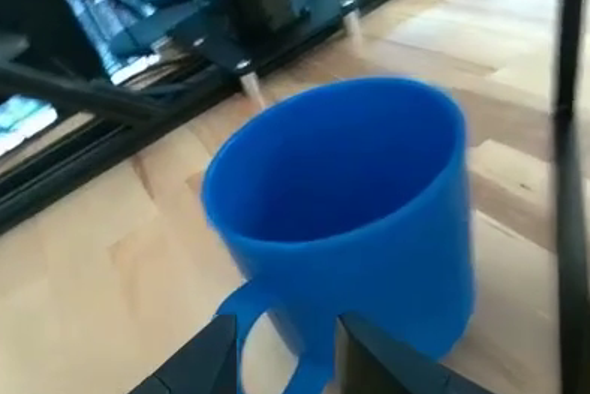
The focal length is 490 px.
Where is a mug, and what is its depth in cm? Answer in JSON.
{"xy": [334, 195], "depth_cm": 21.2}
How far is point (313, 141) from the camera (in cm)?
19.7
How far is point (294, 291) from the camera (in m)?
0.15
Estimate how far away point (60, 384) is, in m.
0.27
